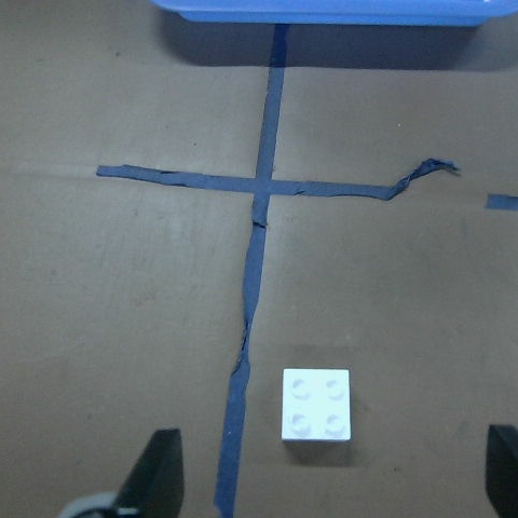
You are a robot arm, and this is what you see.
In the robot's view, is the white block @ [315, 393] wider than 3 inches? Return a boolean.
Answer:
false
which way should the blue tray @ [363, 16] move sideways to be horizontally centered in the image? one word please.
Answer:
left
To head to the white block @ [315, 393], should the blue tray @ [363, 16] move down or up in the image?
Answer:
down
